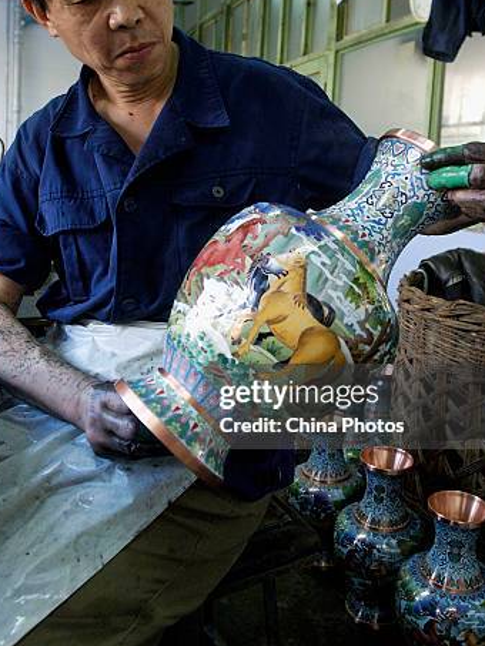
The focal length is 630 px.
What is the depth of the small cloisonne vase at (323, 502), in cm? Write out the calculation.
Edges: (360, 466), (316, 563)
Real size ~ 26.5 cm
Apparent size = sqrt((360 - 316)**2 + (563 - 466)**2) = 107 px
Distance = focal length * real size / apparent size = 630 * 26.5 / 107 = 156.0 cm
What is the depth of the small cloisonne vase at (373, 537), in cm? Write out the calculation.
Edges: (408, 453), (347, 612)
Real size ~ 37.0 cm
Apparent size = sqrt((408 - 347)**2 + (612 - 453)**2) = 170 px
Distance = focal length * real size / apparent size = 630 * 37.0 / 170 = 137.1 cm
